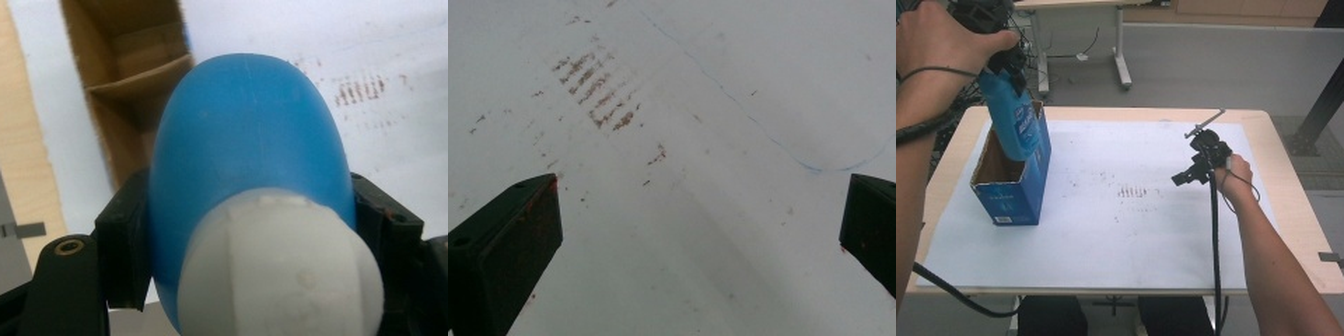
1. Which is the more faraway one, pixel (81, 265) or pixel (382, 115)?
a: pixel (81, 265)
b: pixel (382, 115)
b
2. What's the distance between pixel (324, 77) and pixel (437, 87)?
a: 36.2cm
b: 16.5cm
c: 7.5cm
b
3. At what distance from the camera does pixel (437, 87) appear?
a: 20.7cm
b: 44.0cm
b
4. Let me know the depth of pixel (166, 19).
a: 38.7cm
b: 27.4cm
a
